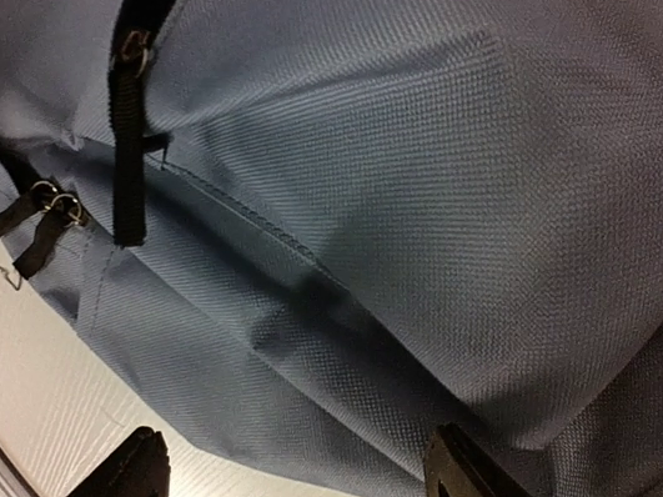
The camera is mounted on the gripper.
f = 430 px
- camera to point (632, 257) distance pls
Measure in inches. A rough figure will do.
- 3 inches
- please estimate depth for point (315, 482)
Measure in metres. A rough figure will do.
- 0.13 metres
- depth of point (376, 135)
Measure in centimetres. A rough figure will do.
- 10 centimetres
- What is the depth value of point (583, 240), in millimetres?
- 88 millimetres
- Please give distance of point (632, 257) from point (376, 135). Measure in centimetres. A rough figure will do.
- 7 centimetres
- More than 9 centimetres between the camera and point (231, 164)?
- yes
